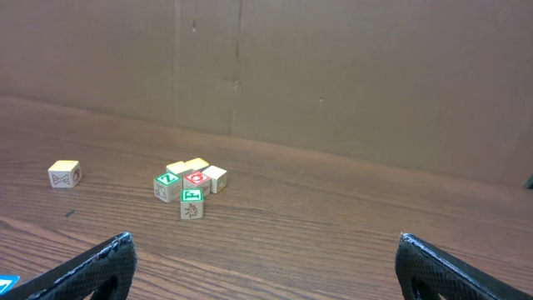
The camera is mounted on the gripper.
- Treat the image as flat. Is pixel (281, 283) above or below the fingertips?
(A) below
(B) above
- A
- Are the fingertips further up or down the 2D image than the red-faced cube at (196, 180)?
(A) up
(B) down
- B
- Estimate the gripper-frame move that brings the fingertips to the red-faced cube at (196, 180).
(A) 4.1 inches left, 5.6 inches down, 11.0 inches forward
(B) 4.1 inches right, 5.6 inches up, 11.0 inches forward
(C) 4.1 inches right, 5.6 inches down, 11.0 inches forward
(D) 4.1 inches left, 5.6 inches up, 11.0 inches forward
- A
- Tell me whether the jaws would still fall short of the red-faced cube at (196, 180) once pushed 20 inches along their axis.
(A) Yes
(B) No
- B
